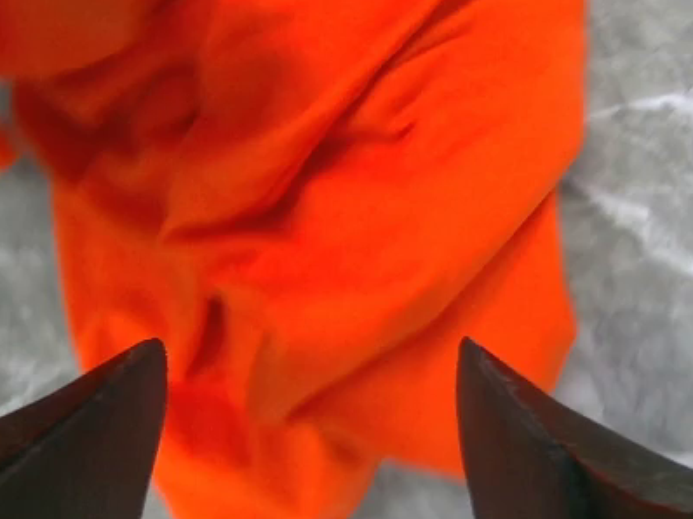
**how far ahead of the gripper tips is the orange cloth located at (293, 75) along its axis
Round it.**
0.06 meters

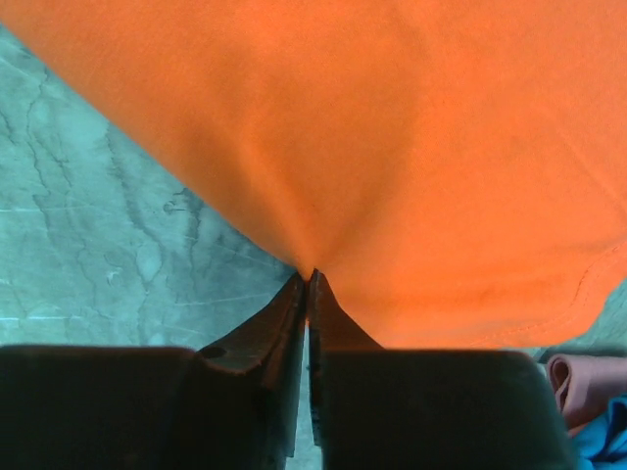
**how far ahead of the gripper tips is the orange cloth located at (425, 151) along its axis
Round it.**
0.02 meters

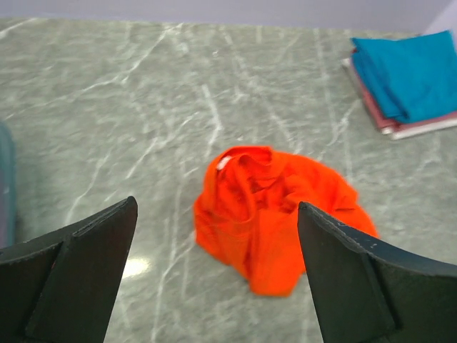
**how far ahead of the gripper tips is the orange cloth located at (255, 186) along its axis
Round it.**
0.16 meters

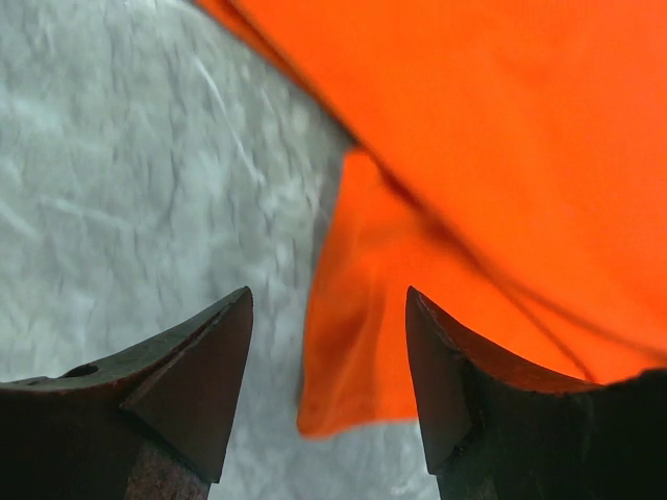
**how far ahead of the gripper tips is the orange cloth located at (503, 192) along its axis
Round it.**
0.04 meters

